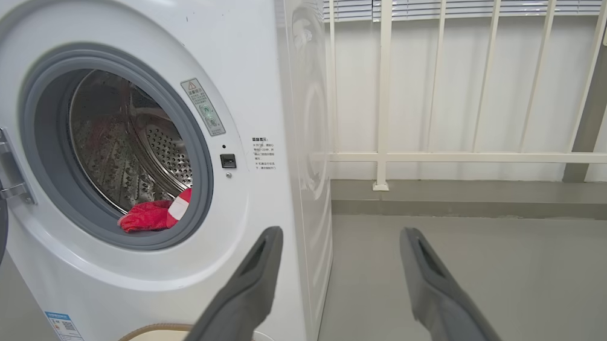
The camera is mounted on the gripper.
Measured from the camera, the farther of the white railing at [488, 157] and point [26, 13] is the white railing at [488, 157].
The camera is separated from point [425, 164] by 148.6 cm.
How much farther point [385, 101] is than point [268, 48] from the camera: 88.4 cm.
